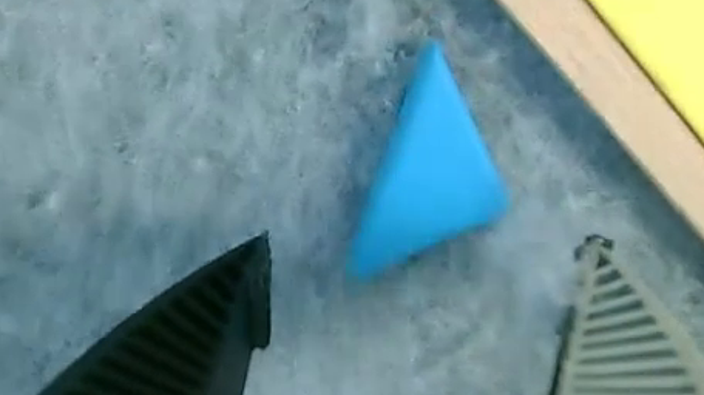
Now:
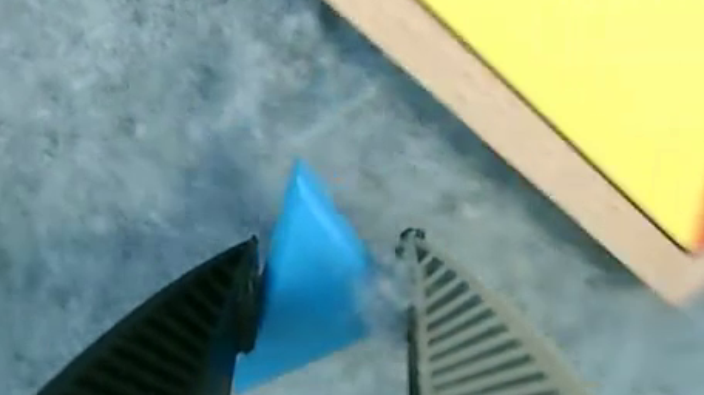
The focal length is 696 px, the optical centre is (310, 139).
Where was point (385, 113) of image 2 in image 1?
[495, 84]
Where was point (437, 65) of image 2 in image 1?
[564, 30]
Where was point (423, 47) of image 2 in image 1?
[553, 9]
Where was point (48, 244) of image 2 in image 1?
[138, 188]
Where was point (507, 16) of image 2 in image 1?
out of view
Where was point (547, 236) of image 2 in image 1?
[651, 240]
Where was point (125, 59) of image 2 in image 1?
out of view
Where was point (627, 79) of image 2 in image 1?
out of view
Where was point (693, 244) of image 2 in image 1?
out of view
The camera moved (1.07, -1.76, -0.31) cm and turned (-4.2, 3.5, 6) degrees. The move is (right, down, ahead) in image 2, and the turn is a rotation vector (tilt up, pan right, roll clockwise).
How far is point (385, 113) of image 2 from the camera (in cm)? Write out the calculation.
Match in image 1: (495, 84)
Lens distortion: small
Without the rotation = (495, 84) rotated by (4.2, -3.5, -6) degrees = (442, 17)
Shift in y = 17 - 113 = -96 px
Pixels from centre = 17 - 139 = -122 px
Depth = (focal length × move down - pixels from centre × move ahead) / shift = (696 × (-1.76) - (-122) × (-0.31)) / (-96) = (-1224.96 - 37.82) / (-96) = -1262.78 / (-96) = 13.2 cm
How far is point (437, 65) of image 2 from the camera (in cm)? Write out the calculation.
Match in image 1: (564, 30)
Lens distortion: small
Without the rotation = (564, 30) rotated by (4.2, -3.5, -6) degrees = (505, -44)
Shift in y = -44 - 65 = -109 px
Pixels from centre = -44 - 139 = -183 px
Depth = (focal length × move down - pixels from centre × move ahead) / shift = (696 × (-1.76) - (-183) × (-0.31)) / (-109) = (-1224.96 - 56.73) / (-109) = -1281.69 / (-109) = 11.8 cm
